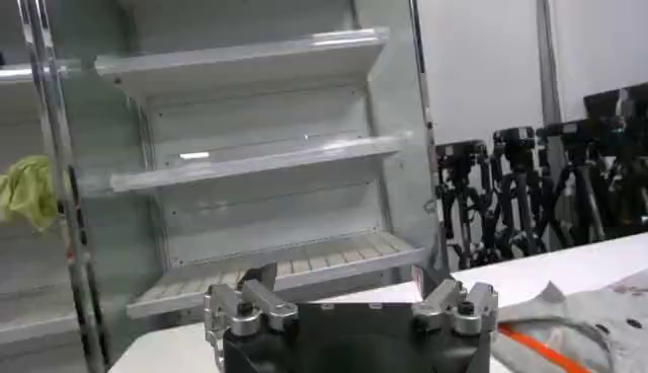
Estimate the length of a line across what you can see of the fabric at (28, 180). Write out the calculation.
True span: about 17.9 cm
Endpoints: (28, 156), (28, 220)
Apparent span = 220 - 156 = 64 px
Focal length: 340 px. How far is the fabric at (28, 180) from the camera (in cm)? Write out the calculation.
Distance = focal length * true span / apparent span = 340 * 17.9 / 64 = 95.1 cm
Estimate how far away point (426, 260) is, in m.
1.085
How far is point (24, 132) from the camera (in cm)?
123.8
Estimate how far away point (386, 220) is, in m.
1.417
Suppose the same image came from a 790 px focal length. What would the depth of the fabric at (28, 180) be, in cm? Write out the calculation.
Distance = focal length * true span / apparent span = 790 * 17.9 / 64 = 221.0 cm
